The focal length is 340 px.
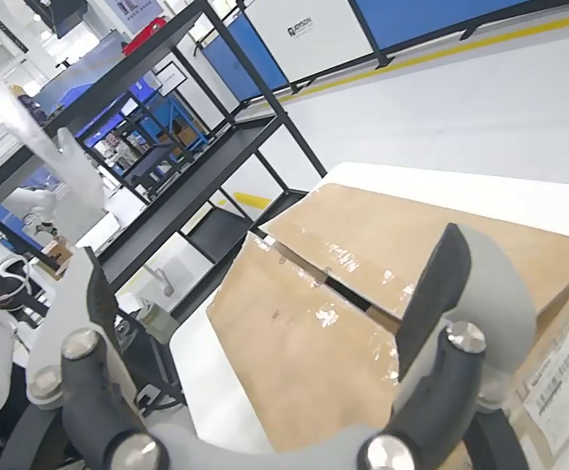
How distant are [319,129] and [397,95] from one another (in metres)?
0.601

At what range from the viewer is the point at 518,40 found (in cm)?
174.4

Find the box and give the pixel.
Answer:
(519, 261)

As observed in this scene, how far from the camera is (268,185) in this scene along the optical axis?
235.1cm

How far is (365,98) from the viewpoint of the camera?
2.365 m

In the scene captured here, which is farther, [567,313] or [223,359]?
[223,359]

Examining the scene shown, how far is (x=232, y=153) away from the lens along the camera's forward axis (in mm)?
979

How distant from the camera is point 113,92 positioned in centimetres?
75.9

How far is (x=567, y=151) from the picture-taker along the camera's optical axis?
3.663 ft

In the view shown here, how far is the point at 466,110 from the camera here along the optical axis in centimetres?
158.8

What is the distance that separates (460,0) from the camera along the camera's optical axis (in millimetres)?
1957

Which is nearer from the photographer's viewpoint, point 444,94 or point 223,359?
point 223,359

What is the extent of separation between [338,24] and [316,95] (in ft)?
2.046

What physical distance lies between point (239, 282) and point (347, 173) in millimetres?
447

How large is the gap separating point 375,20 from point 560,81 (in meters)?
1.500

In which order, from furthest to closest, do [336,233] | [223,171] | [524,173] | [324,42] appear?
[324,42] → [524,173] → [223,171] → [336,233]

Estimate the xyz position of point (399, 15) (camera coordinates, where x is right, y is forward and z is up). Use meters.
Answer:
(0.791, 2.272, 1.507)

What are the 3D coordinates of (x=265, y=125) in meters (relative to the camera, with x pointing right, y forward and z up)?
(-0.065, 0.998, 0.309)
